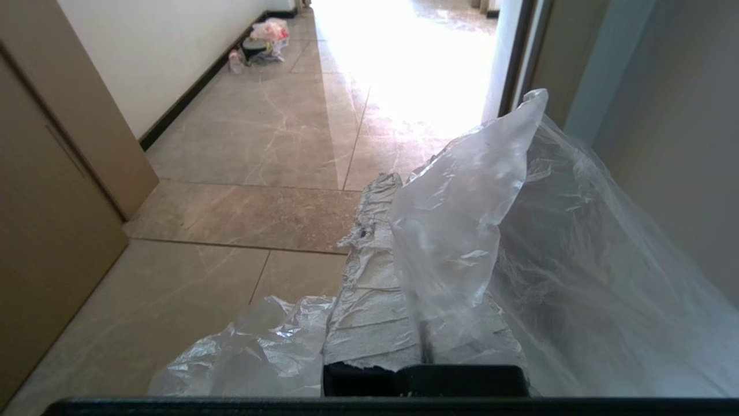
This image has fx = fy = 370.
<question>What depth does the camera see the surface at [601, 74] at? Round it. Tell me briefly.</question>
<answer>Looking through the camera, the surface at [601, 74] is about 59 cm away.</answer>
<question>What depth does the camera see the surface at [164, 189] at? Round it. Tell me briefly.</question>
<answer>Looking through the camera, the surface at [164, 189] is about 119 cm away.</answer>
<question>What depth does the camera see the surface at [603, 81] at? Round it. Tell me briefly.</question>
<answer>Looking through the camera, the surface at [603, 81] is about 60 cm away.</answer>
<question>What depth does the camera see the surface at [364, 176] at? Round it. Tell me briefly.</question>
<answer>Looking through the camera, the surface at [364, 176] is about 121 cm away.</answer>
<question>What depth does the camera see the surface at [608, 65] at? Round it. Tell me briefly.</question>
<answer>Looking through the camera, the surface at [608, 65] is about 58 cm away.</answer>
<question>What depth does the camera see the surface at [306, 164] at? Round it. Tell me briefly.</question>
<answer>Looking through the camera, the surface at [306, 164] is about 126 cm away.</answer>
